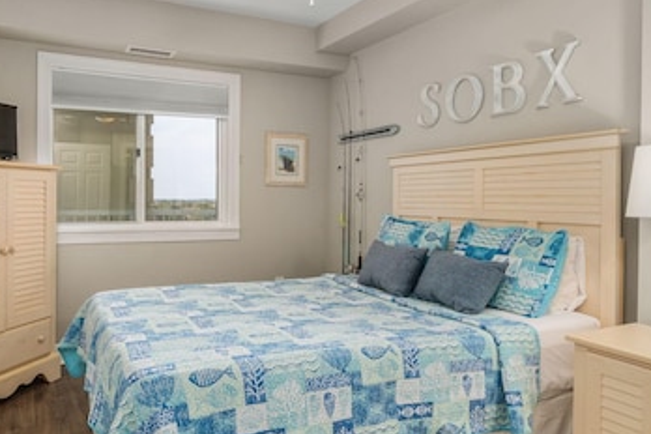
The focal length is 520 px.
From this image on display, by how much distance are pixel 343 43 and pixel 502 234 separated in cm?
226

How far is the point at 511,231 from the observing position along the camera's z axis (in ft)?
9.43

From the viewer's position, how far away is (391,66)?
416 centimetres

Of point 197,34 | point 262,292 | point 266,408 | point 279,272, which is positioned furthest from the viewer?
point 279,272

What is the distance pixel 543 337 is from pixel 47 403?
2832 mm

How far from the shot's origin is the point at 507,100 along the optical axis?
3215 millimetres

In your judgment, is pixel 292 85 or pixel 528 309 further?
pixel 292 85

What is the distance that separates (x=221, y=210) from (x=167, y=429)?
3166 millimetres

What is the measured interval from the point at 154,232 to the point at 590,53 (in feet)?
10.7

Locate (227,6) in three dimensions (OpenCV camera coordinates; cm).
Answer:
(-78, -164, 393)

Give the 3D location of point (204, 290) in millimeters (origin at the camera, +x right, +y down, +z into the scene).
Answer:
(-717, 431, 2971)

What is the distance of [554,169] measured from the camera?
284 centimetres

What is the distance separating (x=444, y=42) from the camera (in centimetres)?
365

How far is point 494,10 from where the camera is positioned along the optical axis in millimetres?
3270

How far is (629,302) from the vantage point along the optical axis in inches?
104

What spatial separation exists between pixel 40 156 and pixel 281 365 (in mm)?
2965

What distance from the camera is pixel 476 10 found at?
3.40 meters

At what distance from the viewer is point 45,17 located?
3.40m

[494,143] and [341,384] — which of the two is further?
[494,143]

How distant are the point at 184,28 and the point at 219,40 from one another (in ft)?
0.96

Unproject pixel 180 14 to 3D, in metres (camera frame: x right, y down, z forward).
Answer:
(-1.14, -1.58, 3.91)

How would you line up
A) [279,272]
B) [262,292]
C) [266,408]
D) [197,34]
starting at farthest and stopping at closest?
[279,272] → [197,34] → [262,292] → [266,408]

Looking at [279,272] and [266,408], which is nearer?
[266,408]
